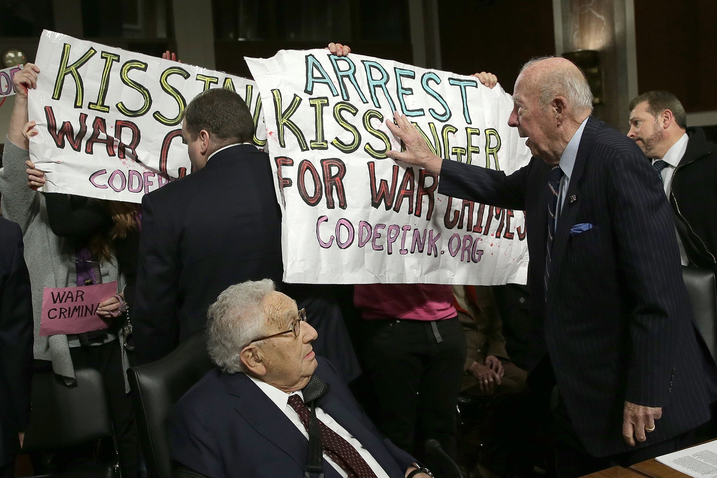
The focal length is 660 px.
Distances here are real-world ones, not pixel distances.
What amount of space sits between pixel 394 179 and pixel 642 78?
4592 millimetres

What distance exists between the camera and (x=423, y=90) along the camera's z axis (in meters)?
2.59

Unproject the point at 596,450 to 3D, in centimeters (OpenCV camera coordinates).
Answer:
(67, 60, 187)

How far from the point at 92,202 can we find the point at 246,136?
0.77m

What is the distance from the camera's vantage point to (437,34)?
349 inches

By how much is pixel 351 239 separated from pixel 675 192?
6.19 ft

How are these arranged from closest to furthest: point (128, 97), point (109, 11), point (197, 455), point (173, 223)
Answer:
point (197, 455) < point (173, 223) < point (128, 97) < point (109, 11)

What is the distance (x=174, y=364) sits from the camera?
1824 mm

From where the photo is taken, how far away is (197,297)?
84.4 inches

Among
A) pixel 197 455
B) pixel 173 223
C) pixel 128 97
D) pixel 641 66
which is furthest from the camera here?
pixel 641 66

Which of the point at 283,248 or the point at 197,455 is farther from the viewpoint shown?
the point at 283,248

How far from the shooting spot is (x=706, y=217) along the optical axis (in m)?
3.17

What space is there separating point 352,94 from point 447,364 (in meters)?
1.11

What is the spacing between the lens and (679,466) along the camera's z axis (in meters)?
1.50

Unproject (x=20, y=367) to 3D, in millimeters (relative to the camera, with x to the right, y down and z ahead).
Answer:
(-1047, 399, 2049)

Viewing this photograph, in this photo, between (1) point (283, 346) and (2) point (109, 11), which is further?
(2) point (109, 11)

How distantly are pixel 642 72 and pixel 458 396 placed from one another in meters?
4.36

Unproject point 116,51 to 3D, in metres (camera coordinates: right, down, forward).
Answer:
(-0.90, -0.69, 2.45)

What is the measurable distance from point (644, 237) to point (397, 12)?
312 inches

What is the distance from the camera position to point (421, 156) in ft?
7.88

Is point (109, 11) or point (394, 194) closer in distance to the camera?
point (394, 194)

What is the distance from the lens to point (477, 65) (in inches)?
322

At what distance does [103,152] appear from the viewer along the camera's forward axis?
2.40m
